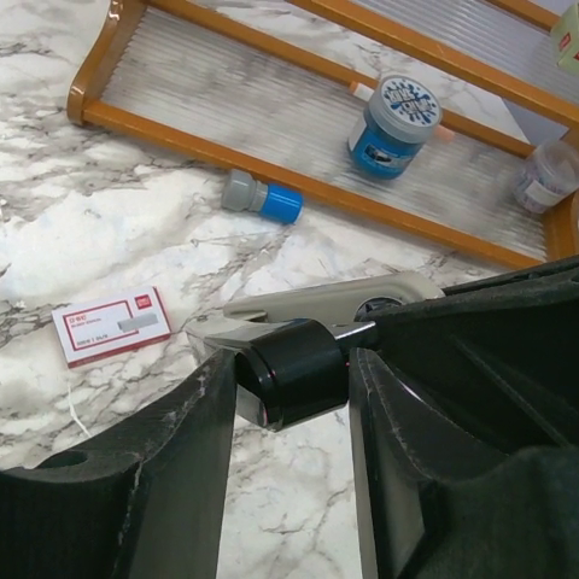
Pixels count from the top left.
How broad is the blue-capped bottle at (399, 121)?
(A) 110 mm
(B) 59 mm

B

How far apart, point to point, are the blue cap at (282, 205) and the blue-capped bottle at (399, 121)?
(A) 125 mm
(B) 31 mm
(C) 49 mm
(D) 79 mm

A

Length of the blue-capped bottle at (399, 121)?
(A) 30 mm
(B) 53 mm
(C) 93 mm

C

